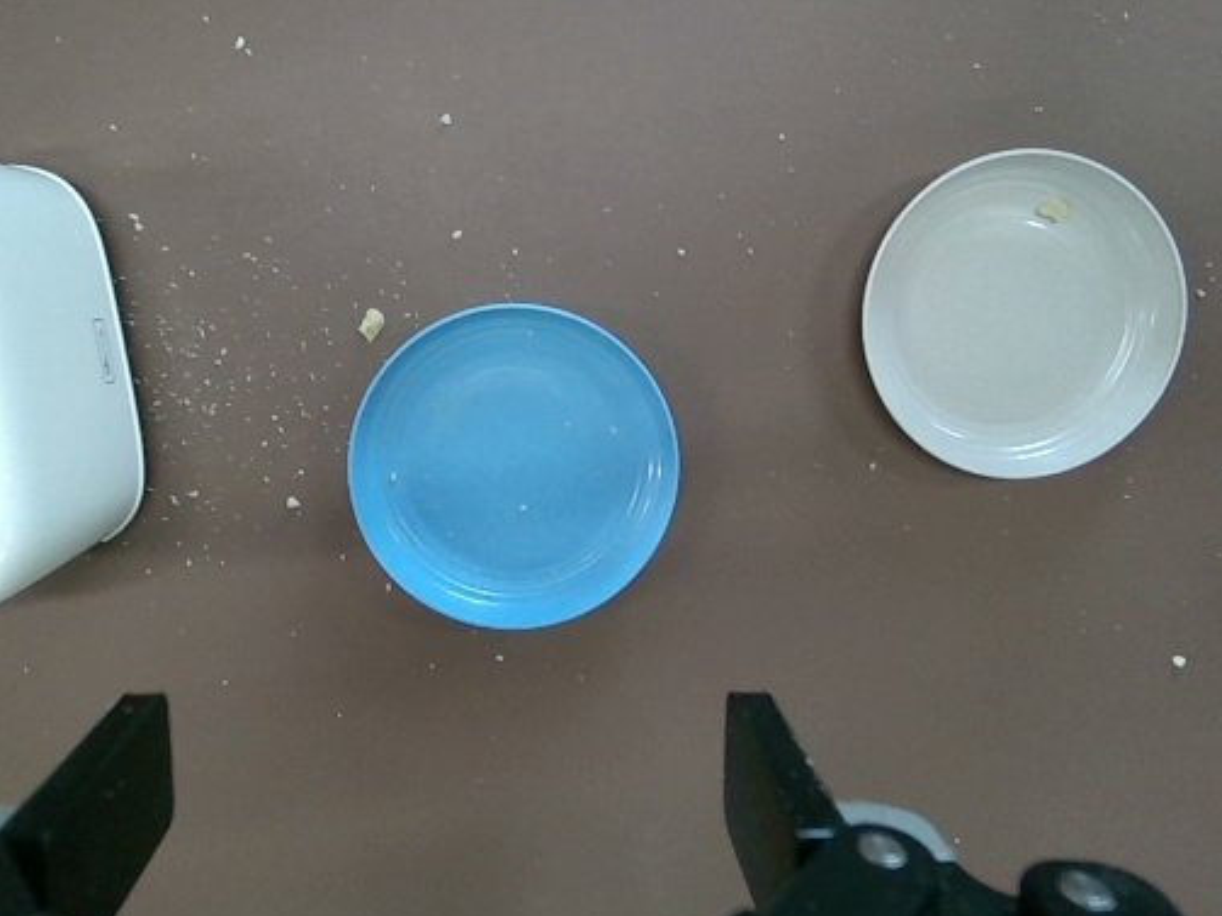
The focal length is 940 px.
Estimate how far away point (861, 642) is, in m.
0.60
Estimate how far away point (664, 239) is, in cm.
57.3
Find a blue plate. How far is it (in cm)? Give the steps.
Pixel: (516, 458)
Endpoints: (397, 582), (629, 350)
Apparent size = √((629 - 397)² + (582 - 350)²) = 328 px
True size ≈ 19.8 cm
Depth = focal length · true size / apparent size = 940 · 19.8 / 328 = 56.7 cm
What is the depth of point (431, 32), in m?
0.56
